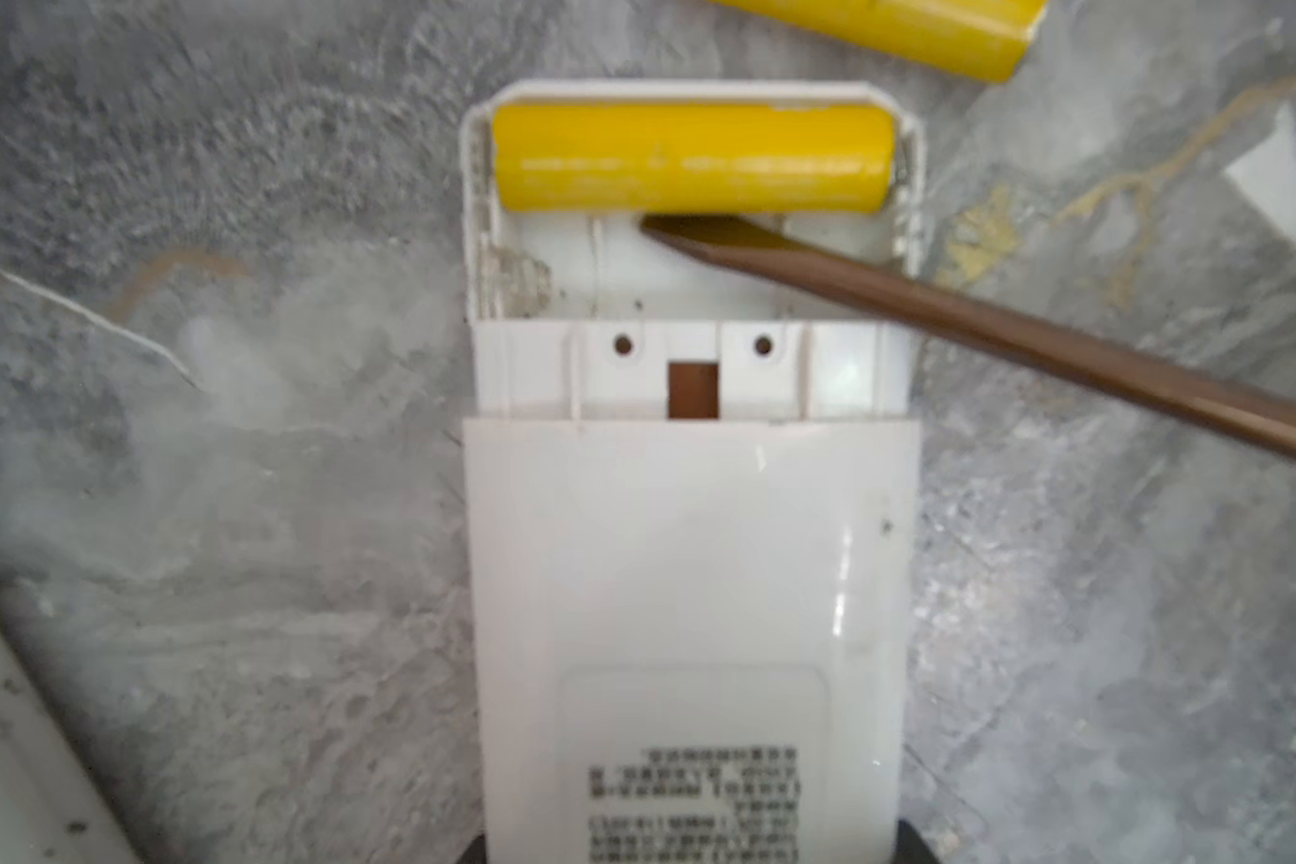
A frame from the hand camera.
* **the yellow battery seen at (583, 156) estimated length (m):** 0.043
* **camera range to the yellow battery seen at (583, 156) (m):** 0.069
